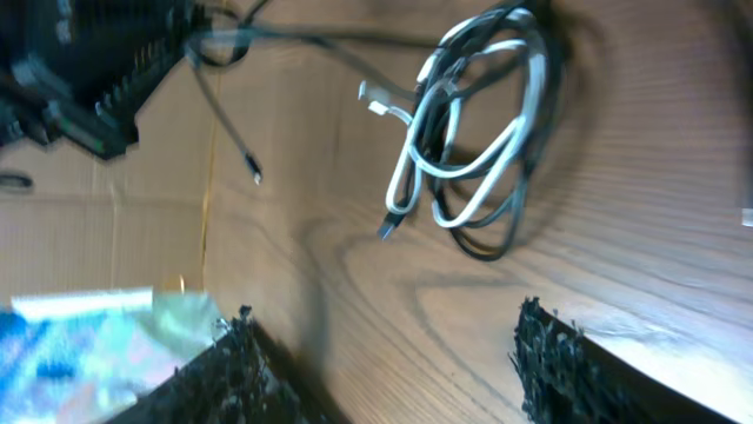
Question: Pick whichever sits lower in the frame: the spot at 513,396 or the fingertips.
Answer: The spot at 513,396

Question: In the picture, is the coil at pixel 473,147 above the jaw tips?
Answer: Yes

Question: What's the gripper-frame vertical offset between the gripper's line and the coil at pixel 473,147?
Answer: 0.2 cm up

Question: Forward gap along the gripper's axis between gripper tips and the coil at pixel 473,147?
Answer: About 18.1 cm

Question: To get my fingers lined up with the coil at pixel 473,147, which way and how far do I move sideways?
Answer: 6.7 cm to the right

